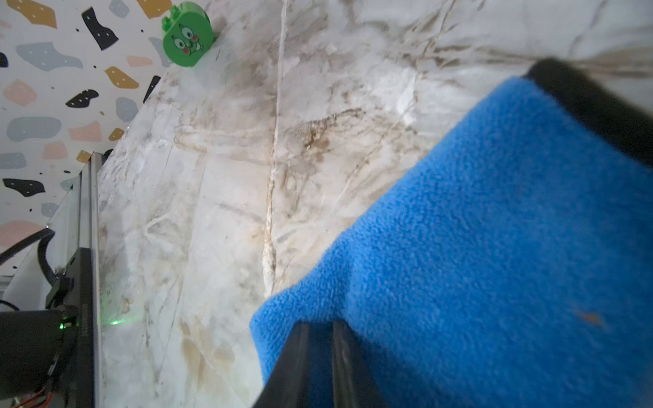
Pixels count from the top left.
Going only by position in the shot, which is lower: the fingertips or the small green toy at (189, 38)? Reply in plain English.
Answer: The fingertips are lower in the shot.
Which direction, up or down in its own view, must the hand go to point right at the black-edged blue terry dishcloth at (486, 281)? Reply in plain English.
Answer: In image space, the end effector points at the black-edged blue terry dishcloth at (486, 281) after moving up.
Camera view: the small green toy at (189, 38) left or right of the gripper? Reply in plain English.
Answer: The side of the gripper that the small green toy at (189, 38) is on is the left.
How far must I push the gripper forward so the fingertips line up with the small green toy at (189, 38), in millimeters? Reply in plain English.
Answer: Along the gripper's pointing direction, the small green toy at (189, 38) lies ahead of the fingertips by 253mm.
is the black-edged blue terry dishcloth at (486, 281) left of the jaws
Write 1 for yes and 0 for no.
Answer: 0
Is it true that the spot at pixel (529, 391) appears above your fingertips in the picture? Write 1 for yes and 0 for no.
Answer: 0.
